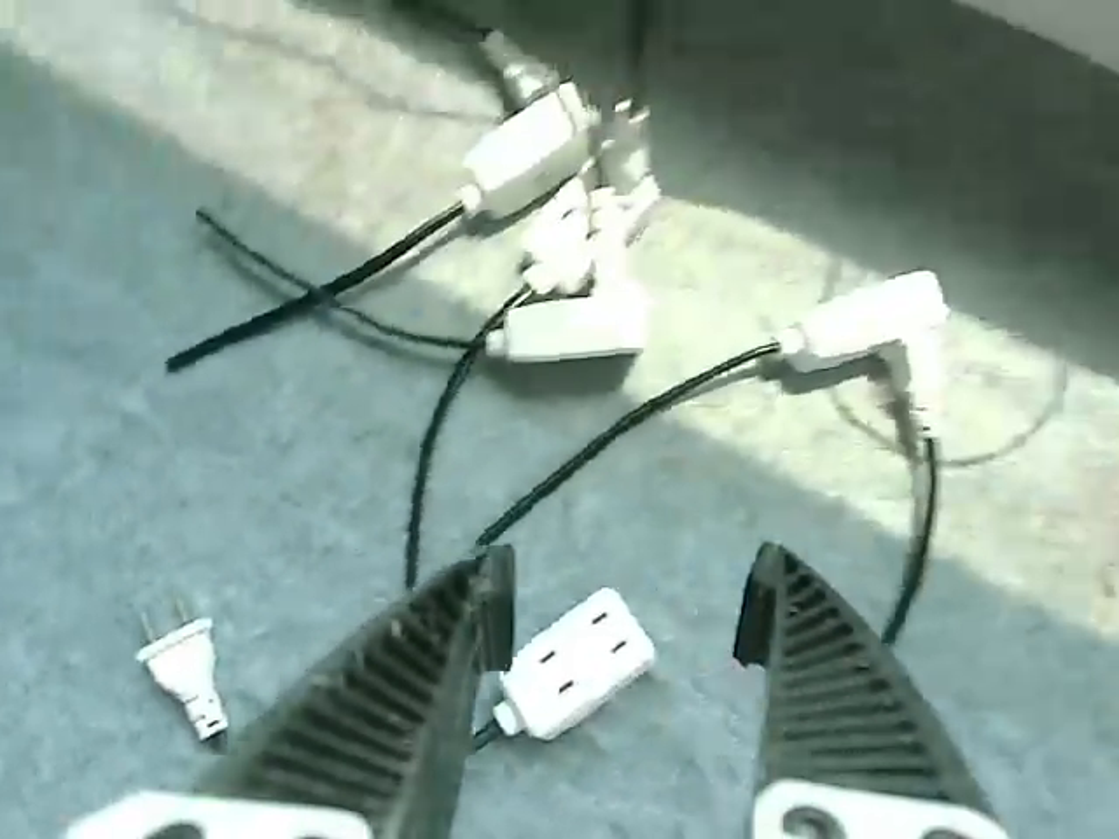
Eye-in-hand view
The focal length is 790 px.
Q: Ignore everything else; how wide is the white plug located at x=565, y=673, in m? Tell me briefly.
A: The real-world width of the white plug located at x=565, y=673 is close to 0.030 metres.
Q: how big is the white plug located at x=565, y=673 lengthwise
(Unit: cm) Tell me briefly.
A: The longest visible dimension of the white plug located at x=565, y=673 is 5.7 centimetres.
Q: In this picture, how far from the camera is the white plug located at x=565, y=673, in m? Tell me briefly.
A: In this image, the depth of the white plug located at x=565, y=673 is roughly 0.262 metres.
